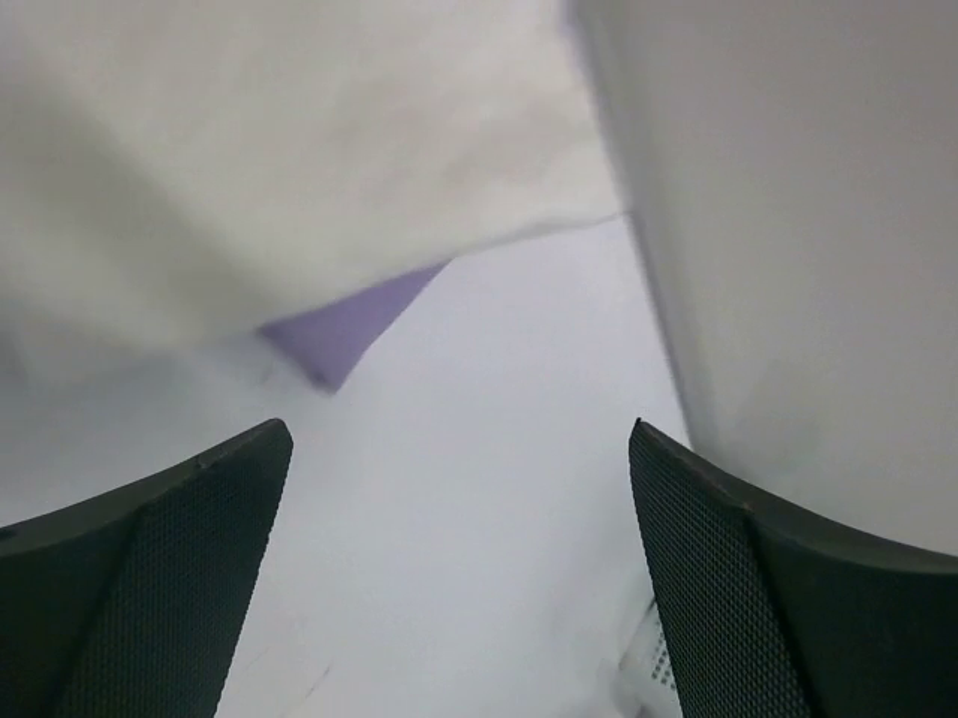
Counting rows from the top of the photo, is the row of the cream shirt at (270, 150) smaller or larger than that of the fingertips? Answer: smaller
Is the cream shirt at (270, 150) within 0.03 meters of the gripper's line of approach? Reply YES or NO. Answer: NO
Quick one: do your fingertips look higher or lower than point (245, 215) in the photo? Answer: lower
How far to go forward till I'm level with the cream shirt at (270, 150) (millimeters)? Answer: 99 millimeters
